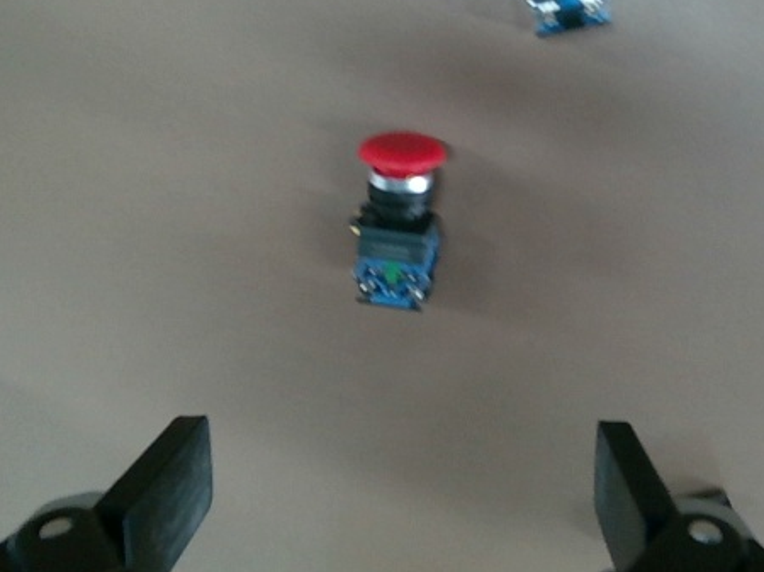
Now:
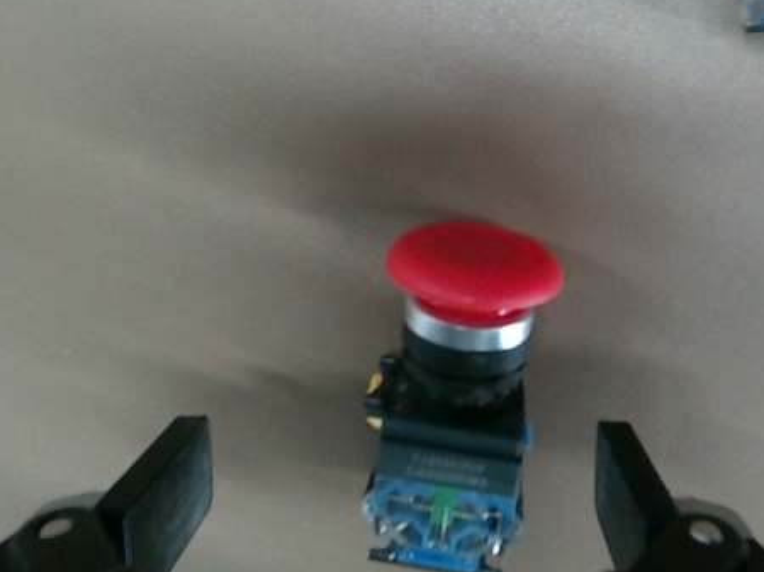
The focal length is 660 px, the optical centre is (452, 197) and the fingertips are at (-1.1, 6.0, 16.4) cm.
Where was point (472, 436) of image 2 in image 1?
[402, 234]
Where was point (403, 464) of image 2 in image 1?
[370, 250]
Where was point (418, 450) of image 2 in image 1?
[377, 243]
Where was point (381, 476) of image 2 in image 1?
[359, 256]
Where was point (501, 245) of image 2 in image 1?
[418, 141]
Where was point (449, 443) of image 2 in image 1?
[391, 238]
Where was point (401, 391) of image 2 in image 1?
[368, 215]
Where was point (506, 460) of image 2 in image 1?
[419, 246]
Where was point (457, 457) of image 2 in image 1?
[395, 245]
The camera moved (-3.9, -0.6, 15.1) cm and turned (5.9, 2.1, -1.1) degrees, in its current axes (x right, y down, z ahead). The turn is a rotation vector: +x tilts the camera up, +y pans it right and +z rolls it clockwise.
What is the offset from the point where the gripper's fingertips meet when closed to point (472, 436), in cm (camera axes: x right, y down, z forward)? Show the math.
In image 1: (402, 234)
Lens distortion: small
With the camera's turn undone = (402, 234) rotated by (-5.9, -2.1, 1.1) degrees = (376, 302)
Shift in y = 302 − 436 = -134 px
Pixels from centre = 302 − 197 = 105 px
Depth = (focal length × move down − pixels from centre × move ahead) / shift = (660 × (-0.6) − 105 × 15.1) / (-134) = (-396 − 1585.5) / (-134) = -1981.5 / (-134) = 14.8 cm
Right of the camera = (x − centre x) × depth / focal length = (472 − 452) × 14.8 / 660 = 0.4 cm
Down from the camera = (y − centre y) × depth / focal length = (436 − 197) × 14.8 / 660 = 5.4 cm
From the fingertips = (right, down, depth) − fingertips = (0.4, 5.4, 14.8) − (-1.1, 6.0, 16.4) = (1.5, -0.6, -1.6) cm
Is that point where the fingertips would close? yes
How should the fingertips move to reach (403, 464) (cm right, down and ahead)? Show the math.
In image 1: (370, 250)
Lens distortion: small
With the camera's turn undone = (370, 250) rotated by (-5.9, -2.1, 1.1) degrees = (342, 318)
Shift in y = 318 − 464 = -146 px
Pixels from centre = 318 − 197 = 121 px
Depth = (focal length × move down − pixels from centre × move ahead) / shift = (660 × (-0.6) − 121 × 15.1) / (-146) = (-396 − 1827.1) / (-146) = -2223.1 / (-146) = 15.2 cm
Right of the camera = (x − centre x) × depth / focal length = (403 − 452) × 15.2 / 660 = -1.1 cm
Down from the camera = (y − centre y) × depth / focal length = (464 − 197) × 15.2 / 660 = 6.1 cm
From the fingertips = (right, down, depth) − fingertips = (-1.1, 6.1, 15.2) − (-1.1, 6.0, 16.4) = (0.0, 0.1, -1.2) cm
Is that point where the fingertips would close? yes
